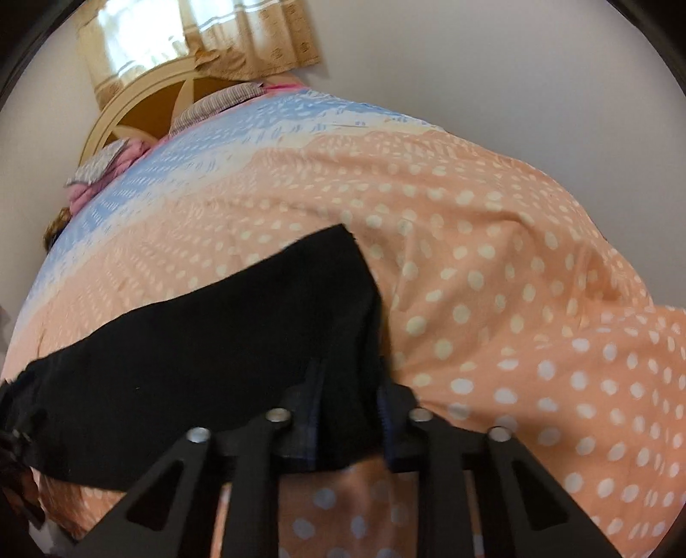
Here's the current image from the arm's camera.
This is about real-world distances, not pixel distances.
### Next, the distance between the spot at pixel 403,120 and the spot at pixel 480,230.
Roughly 31.4 cm.

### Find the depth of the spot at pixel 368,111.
Roughly 39.9 cm.

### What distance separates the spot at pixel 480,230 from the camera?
Roughly 13.2 cm.

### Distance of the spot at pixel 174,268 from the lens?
Roughly 18.6 cm.

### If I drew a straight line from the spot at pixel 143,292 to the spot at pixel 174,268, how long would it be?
Roughly 3.8 cm.

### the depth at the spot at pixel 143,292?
Roughly 17.9 cm.

